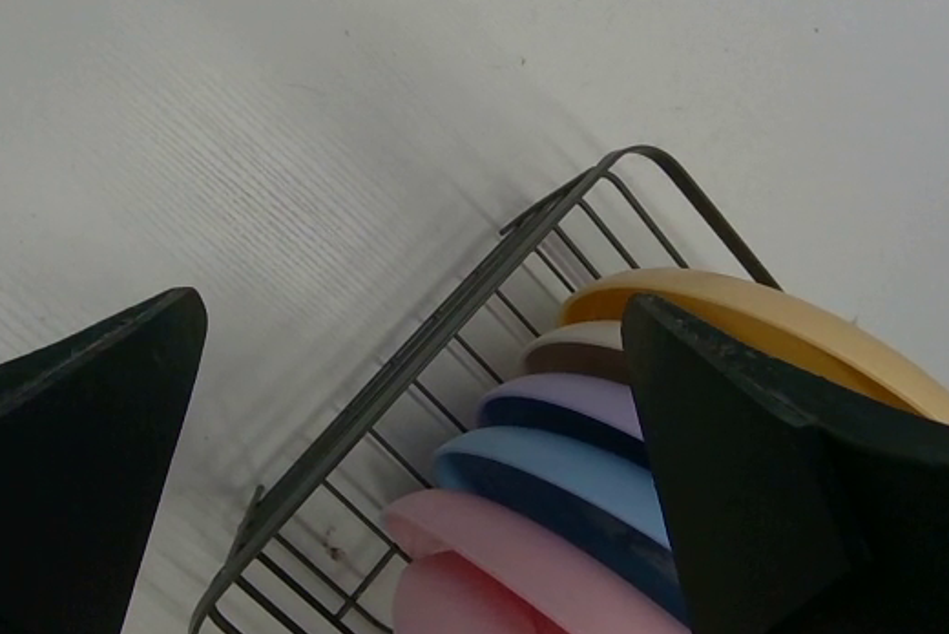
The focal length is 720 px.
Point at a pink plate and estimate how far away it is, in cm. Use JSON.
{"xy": [553, 576], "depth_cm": 20.8}
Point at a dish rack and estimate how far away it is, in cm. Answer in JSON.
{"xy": [307, 576], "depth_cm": 32.9}
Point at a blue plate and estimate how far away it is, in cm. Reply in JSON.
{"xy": [595, 497], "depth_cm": 21.2}
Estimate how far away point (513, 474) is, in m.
0.24
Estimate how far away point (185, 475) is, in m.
0.32
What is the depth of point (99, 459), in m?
0.10
